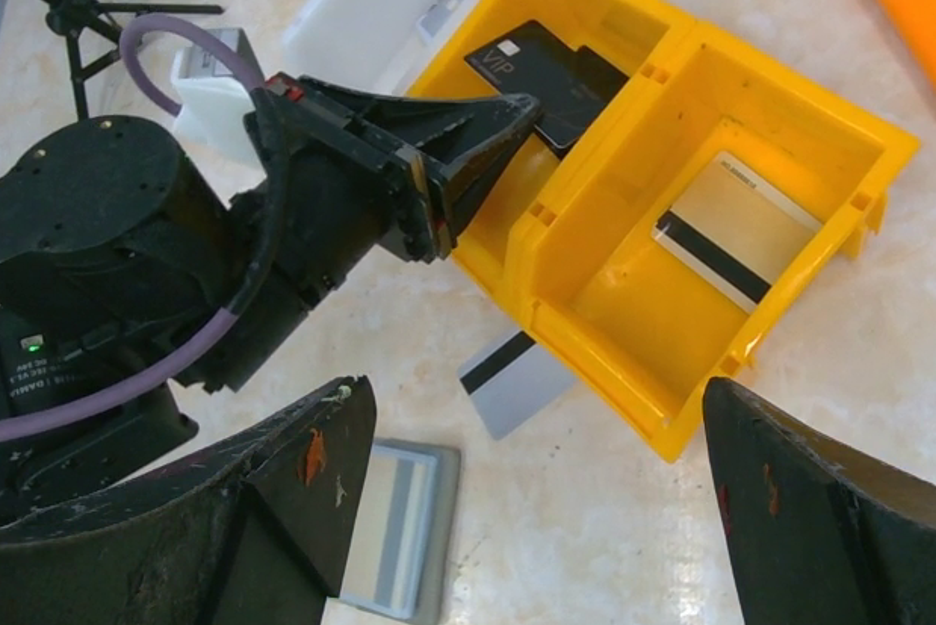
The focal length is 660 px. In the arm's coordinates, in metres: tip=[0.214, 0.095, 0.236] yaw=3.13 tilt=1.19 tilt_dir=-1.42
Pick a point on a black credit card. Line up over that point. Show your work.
Black credit card: at (523, 62)
Going straight down, the gripper lands at: (684, 445)
Offset right in the picture: about -0.072 m
Offset up in the picture: about 0.212 m
Picture right, in the arm's axes = (cos(yaw), sin(yaw)) = (cos(3.13), sin(3.13)) = (-1.000, 0.012)
Picture up, in the arm's axes = (-sin(yaw), cos(yaw)) = (-0.012, -1.000)
Move = offset right * picture right + offset up * picture up = -0.072 * (-1.000, 0.012) + 0.212 * (-0.012, -1.000) = (0.069, -0.213) m
Goal = tip + move = (0.214, 0.095) + (0.069, -0.213) = (0.283, -0.118) m
Distance to move = sqrt(0.069^2 + (-0.213)^2) = 0.224 m
Lined up before moving (within 0.02 m)? 0.224 >= 0.02, so no
